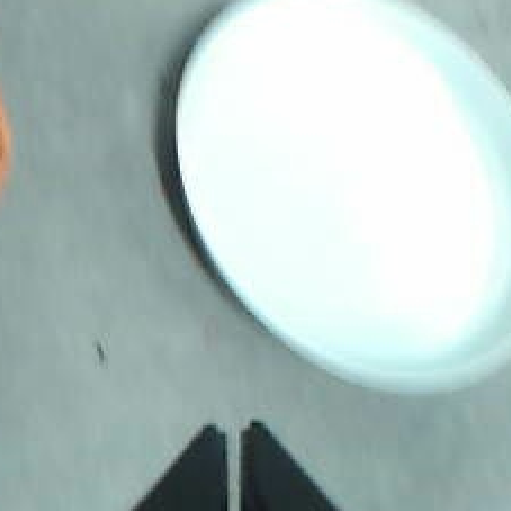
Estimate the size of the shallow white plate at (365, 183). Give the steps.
Real size ≈ 18.9 cm
Opposite edges: (232, 8), (500, 364)
Size in the image = √((500 − 232)² + (364 − 8)²) = 446 px
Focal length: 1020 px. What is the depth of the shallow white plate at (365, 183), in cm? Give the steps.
Depth = focal length × real size / size in the image = 1020 × 18.9 / 446 = 43.2 cm
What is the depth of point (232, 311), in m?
0.399
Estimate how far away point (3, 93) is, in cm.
39.0
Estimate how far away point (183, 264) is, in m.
0.397
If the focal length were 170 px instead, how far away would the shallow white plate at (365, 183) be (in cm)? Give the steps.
Depth = focal length × real size / size in the image = 170 × 18.9 / 446 = 7.2 cm
